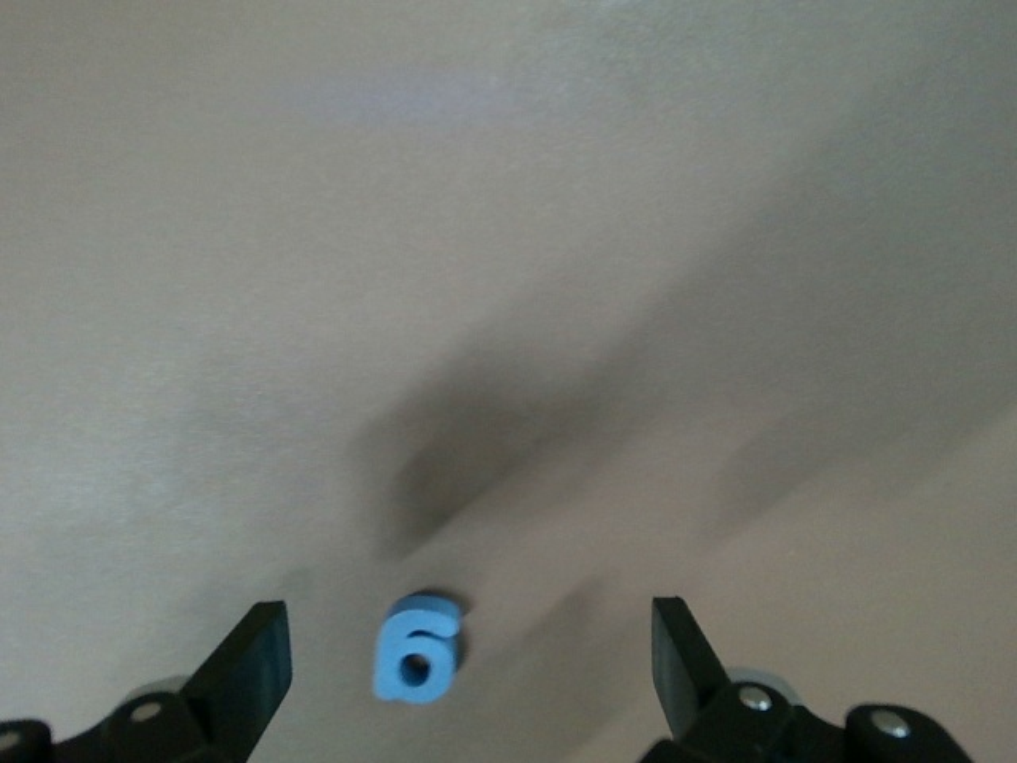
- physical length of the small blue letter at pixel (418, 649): 3 cm
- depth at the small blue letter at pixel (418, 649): 18 cm
